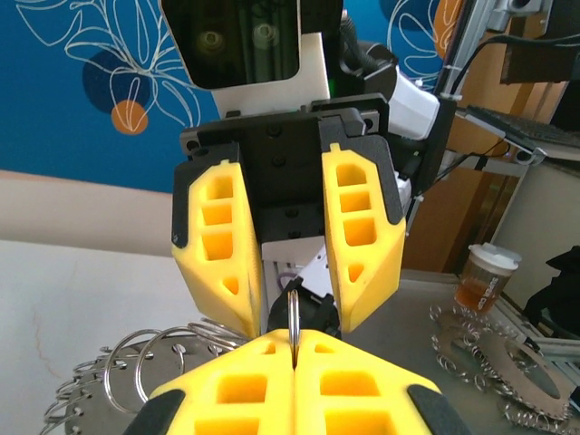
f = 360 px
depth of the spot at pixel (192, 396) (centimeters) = 6.3
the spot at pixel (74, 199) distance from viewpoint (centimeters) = 67.3
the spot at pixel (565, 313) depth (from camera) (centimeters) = 148.2
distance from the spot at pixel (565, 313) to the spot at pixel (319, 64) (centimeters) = 181.4
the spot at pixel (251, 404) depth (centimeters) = 6.1
